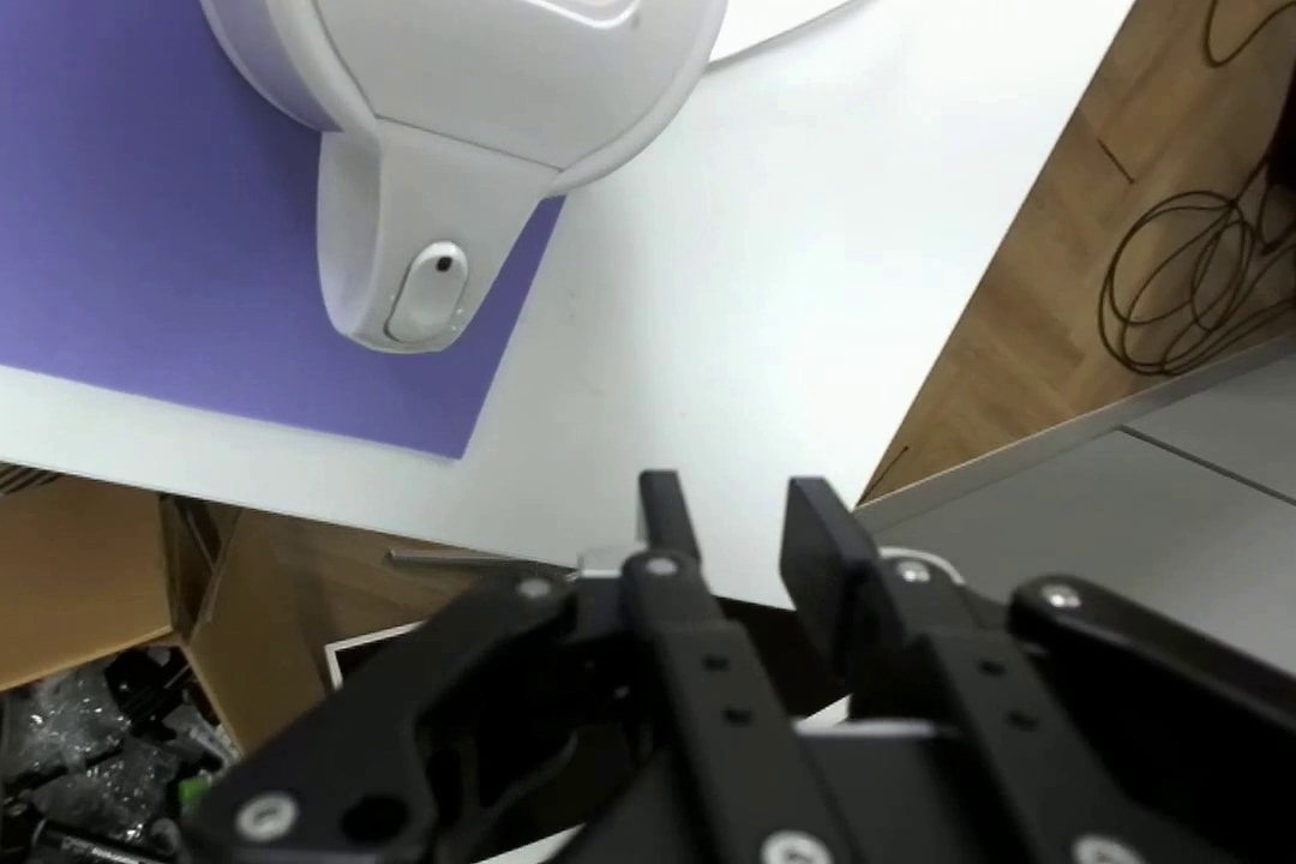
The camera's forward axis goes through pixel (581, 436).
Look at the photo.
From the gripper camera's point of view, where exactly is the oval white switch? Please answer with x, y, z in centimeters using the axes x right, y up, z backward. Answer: (-3.8, 4.6, -23.9)
